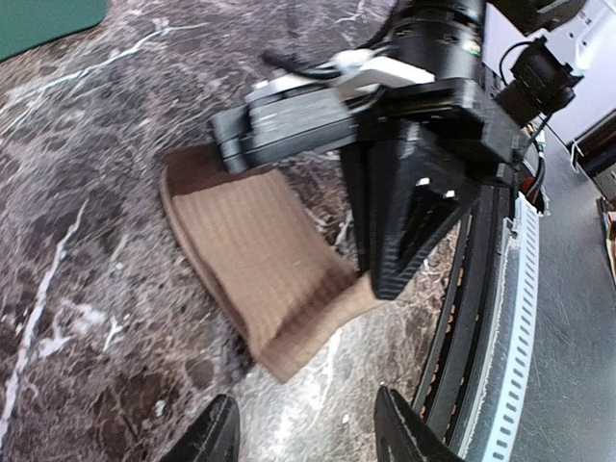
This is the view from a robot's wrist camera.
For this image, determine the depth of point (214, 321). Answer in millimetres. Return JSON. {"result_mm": 171}
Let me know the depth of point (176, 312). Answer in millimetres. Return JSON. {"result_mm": 166}
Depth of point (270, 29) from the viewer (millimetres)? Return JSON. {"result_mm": 306}
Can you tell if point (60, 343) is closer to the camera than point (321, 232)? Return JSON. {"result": true}
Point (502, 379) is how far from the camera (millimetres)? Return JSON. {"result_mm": 222}
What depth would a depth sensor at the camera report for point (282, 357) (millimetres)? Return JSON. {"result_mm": 158}
